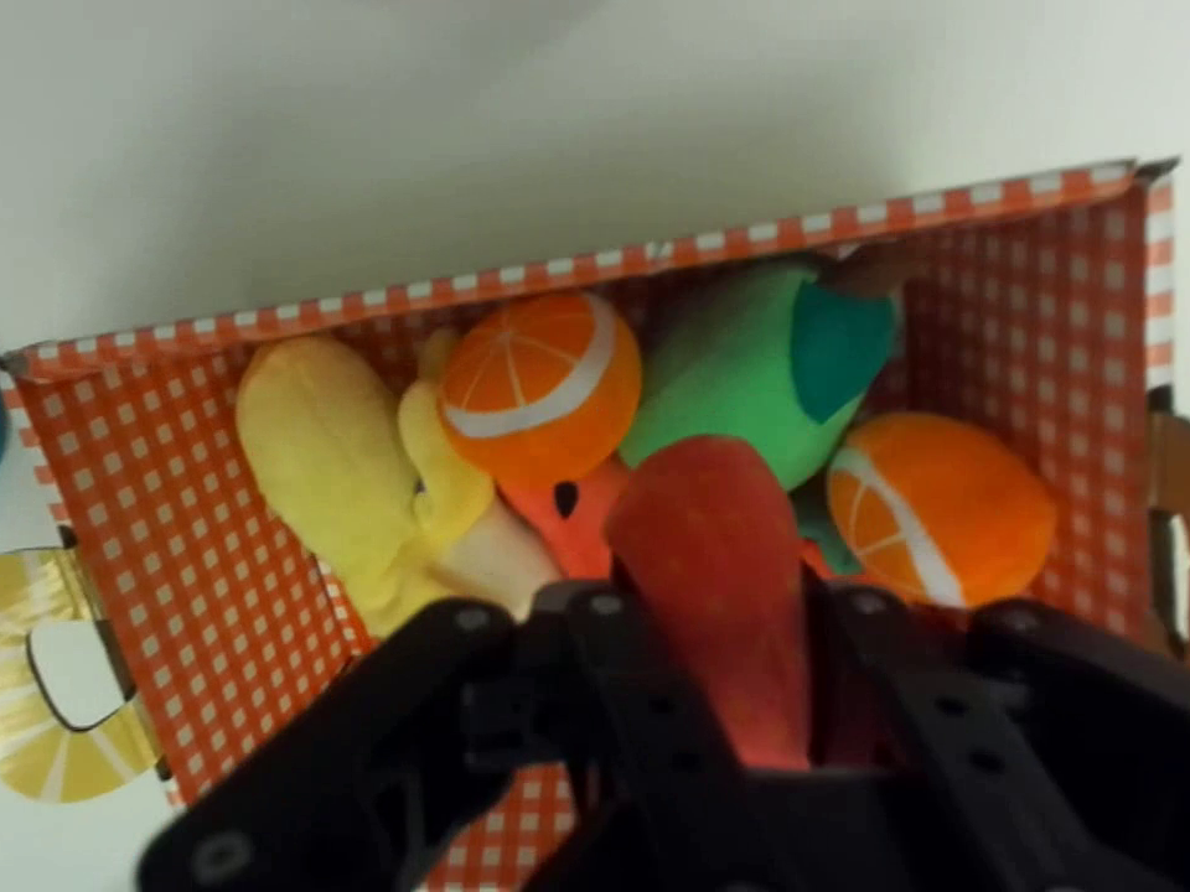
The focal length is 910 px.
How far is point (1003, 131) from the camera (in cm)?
26.5
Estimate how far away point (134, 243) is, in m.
0.313
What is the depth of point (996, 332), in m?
0.237
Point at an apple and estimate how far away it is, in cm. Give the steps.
Location: (715, 550)
Edges: (654, 457), (812, 705)
Size in pixels = sqrt((812 - 654)**2 + (705 - 457)**2) = 294 px
Physical size ~ 4.9 cm
Depth = focal length * physical size / size in pixels = 910 * 4.9 / 294 = 15.2 cm
